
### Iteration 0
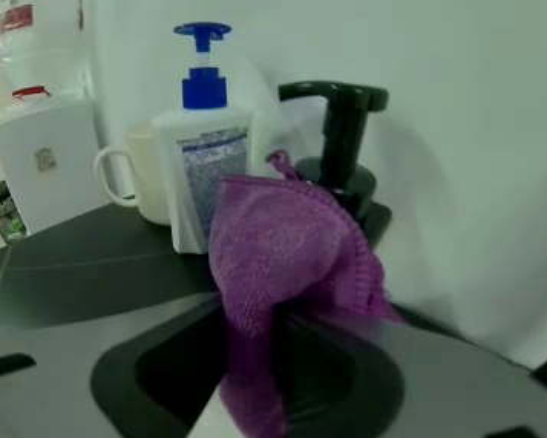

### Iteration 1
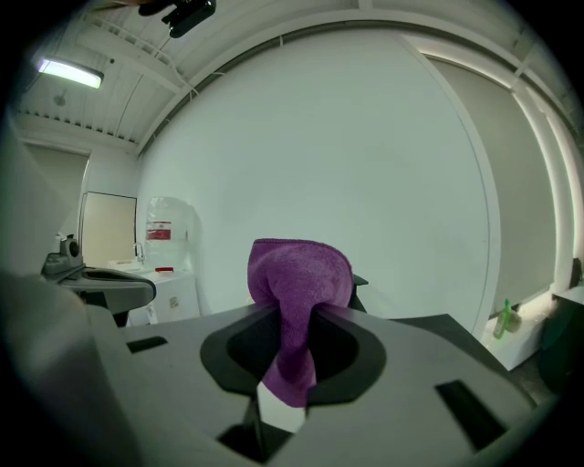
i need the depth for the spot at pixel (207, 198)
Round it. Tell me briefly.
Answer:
73 cm from the camera.
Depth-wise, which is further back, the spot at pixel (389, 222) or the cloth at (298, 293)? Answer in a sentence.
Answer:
It would be the spot at pixel (389, 222).
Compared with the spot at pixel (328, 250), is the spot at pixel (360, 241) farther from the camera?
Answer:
yep
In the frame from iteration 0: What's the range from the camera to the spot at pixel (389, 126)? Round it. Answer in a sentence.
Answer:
The spot at pixel (389, 126) sits about 12 cm away.
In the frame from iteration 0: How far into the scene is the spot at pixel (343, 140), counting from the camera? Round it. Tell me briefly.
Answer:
Estimated at 10 cm.
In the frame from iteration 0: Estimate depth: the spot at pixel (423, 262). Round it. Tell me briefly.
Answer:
Maybe 15 cm.
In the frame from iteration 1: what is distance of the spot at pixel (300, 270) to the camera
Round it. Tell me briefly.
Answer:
Close to 10 cm.
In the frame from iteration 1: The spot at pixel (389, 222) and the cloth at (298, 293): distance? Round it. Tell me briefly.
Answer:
Around 46 cm, point to point.
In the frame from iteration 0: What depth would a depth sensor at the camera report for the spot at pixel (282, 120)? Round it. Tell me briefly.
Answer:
Maybe 16 cm.
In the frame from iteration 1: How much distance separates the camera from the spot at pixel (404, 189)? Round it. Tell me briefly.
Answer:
Looks like 39 cm.
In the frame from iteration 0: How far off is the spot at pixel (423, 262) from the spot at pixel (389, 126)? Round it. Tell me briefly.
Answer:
About 9 cm apart.
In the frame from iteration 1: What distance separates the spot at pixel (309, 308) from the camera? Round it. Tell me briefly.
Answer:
Around 9 cm.
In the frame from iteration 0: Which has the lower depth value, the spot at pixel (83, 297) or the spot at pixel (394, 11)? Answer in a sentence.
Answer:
Pretty sure it's the spot at pixel (394, 11).
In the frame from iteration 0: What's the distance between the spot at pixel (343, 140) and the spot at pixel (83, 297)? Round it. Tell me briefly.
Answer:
Somewhere around 20 cm.
